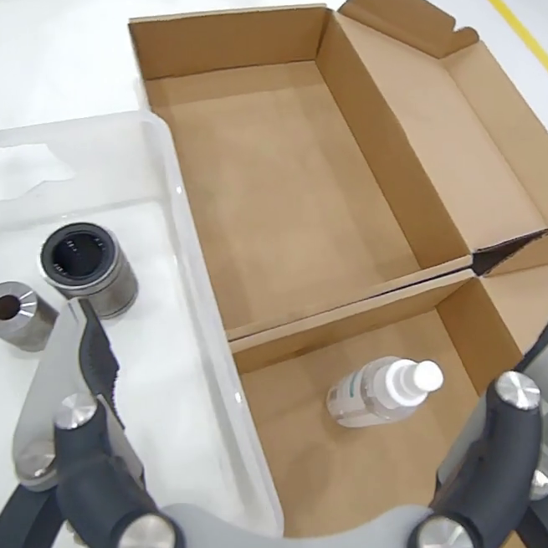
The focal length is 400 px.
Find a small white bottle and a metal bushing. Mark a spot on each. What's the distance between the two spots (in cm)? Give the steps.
Small white bottle: at (378, 391), depth: about 23.0 cm
Metal bushing: at (8, 311), depth: about 26.6 cm
Difference in the image plane: about 24.9 cm
Depth difference = 26.6 - 23.0 = 3.6 cm
Distance = sqrt(difference in the image plane^2 + depth difference^2) = sqrt(24.9^2 + 3.6^2) = 25.2 cm
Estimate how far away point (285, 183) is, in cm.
39.9
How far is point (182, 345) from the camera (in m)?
0.32
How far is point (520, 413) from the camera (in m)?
0.08
